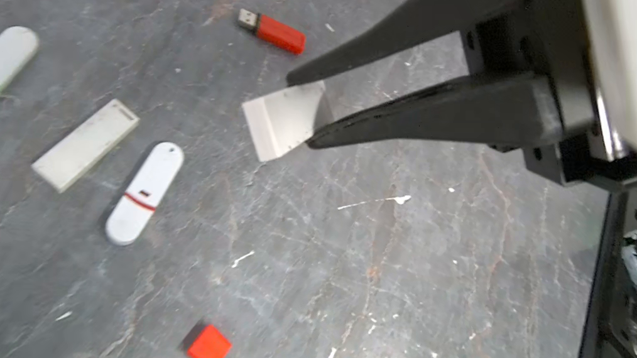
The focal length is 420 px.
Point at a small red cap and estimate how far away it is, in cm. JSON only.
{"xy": [208, 348], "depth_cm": 21.2}
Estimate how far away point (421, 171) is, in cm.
34.2
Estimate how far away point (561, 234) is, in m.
0.39
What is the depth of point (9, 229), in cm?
20.1
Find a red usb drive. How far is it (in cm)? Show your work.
Location: (271, 31)
Edges: (238, 15), (305, 47)
Size in pixels = √((305 − 238)² + (47 − 15)²) = 74 px
Real size ≈ 5.5 cm
Distance from the camera = focal length × real size / size in pixels = 420 × 5.5 / 74 = 31.2 cm
